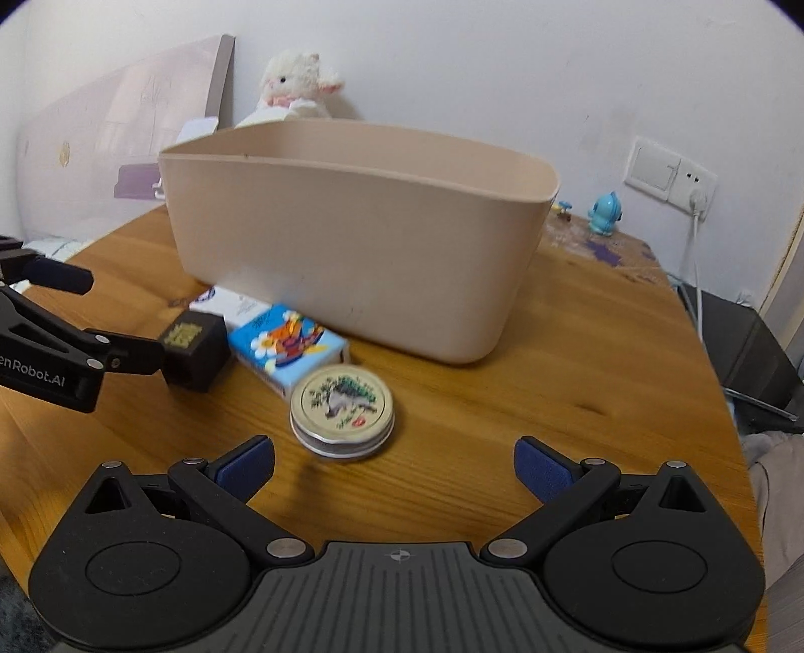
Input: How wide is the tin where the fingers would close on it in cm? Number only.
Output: 5
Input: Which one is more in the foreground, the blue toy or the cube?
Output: cube
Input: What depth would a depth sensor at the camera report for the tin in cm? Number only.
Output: 18
